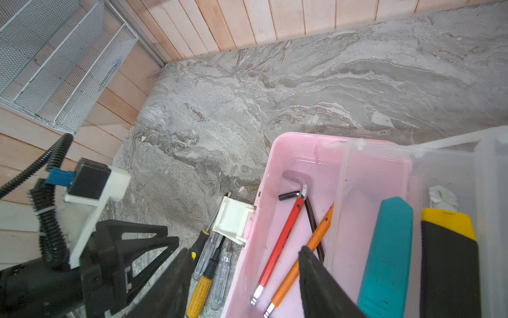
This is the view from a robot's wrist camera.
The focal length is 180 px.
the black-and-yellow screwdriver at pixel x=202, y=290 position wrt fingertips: 59 mm left; 210 mm down; 97 mm forward
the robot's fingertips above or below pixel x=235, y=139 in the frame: below
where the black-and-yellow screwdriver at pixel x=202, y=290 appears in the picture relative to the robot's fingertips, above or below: below
